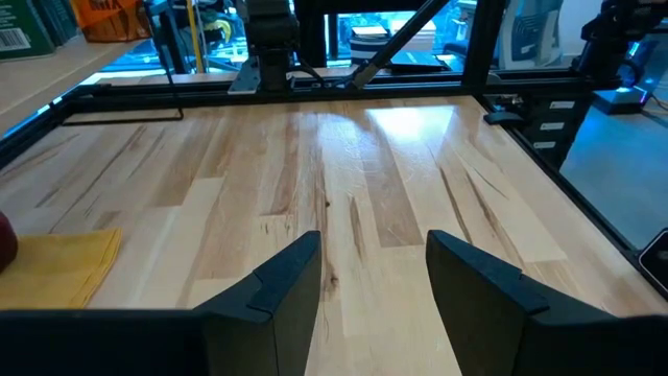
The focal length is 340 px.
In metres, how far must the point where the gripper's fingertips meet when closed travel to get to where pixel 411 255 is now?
0.230

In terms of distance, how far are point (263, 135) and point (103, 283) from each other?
11.59 inches

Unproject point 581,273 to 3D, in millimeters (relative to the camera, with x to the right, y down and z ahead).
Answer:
(223, 74, 305)

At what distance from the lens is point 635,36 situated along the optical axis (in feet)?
1.854

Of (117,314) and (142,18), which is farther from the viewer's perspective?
(142,18)

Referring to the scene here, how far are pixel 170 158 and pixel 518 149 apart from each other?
491 mm

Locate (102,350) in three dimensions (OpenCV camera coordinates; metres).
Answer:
(-0.025, 0.017, 0.036)

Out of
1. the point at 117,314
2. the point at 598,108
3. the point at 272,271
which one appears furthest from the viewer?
the point at 598,108

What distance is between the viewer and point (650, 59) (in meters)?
2.193

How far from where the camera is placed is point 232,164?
460 millimetres

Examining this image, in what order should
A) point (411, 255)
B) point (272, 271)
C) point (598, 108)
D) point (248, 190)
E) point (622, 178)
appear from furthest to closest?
point (598, 108)
point (622, 178)
point (248, 190)
point (411, 255)
point (272, 271)

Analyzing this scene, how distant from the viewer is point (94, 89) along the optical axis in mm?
640

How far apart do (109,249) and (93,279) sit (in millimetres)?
34

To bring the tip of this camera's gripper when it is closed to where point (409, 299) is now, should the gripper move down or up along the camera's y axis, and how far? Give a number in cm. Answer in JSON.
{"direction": "down", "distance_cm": 7.3}

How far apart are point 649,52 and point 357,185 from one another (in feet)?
9.215

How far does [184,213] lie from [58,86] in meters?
0.165

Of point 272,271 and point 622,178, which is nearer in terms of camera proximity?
point 272,271

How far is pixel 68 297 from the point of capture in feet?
0.944

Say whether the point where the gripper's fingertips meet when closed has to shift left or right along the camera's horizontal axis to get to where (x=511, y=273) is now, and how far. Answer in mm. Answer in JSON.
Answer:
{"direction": "right", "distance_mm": 28}

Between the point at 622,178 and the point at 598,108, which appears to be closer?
the point at 622,178

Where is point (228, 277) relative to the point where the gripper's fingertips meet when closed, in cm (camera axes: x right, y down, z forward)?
(-11.0, 6.0, 20.1)

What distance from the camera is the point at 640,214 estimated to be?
1486 mm

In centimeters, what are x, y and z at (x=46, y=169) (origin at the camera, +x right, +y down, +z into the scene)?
(-40.0, -3.0, 46.0)

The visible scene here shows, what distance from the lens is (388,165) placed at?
1.477 ft

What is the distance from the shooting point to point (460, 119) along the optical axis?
0.552 m

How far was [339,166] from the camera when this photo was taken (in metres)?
0.450

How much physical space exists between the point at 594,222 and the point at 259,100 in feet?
1.723
